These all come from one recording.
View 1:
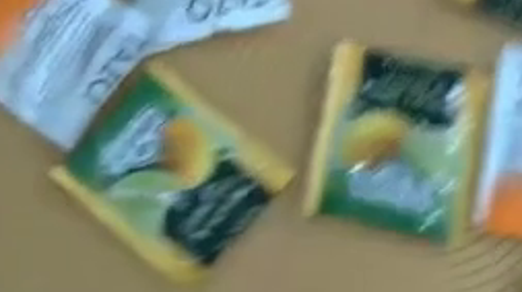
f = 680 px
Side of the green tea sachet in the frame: right.
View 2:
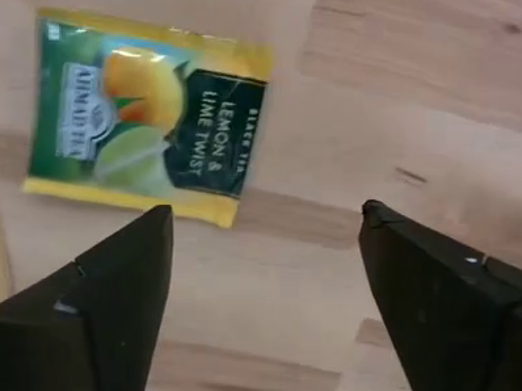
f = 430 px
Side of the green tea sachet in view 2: left.
